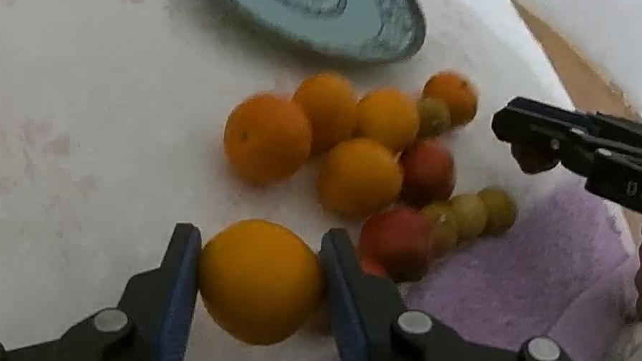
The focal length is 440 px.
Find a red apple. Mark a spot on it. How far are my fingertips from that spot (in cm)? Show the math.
Where the fingertips would meet: at (259, 241), depth ≈ 13.1 cm
Red apple: at (427, 165), depth ≈ 18.9 cm
Forward = object depth - fingertip depth = 18.9 - 13.1 = 5.8 cm
Right of the fingertips ≈ 7.7 cm
Down from the fingertips ≈ -1.7 cm
Total distance = √(forward² + right² + down²) = √(5.8² + 7.7² + (-1.7)²) = 9.8 cm
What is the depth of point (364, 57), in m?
0.24
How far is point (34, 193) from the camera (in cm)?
14.1
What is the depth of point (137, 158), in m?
0.17
